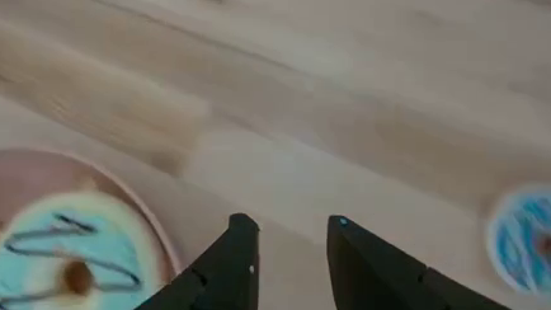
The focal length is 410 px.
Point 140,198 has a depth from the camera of 21.2 cm.
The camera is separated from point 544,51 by 20.4 cm.
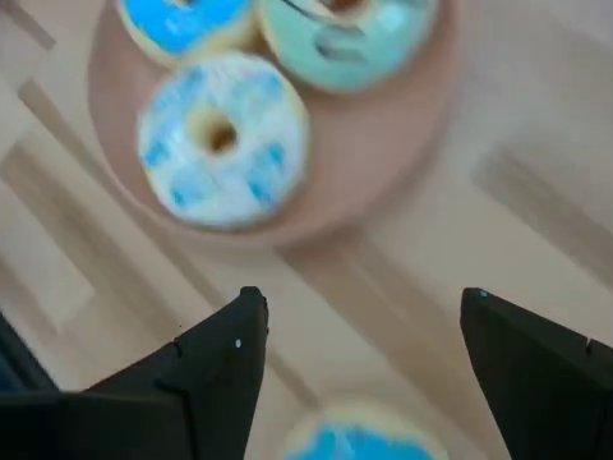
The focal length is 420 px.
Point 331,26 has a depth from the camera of 17.5 cm.
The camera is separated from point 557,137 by 18.1 cm.
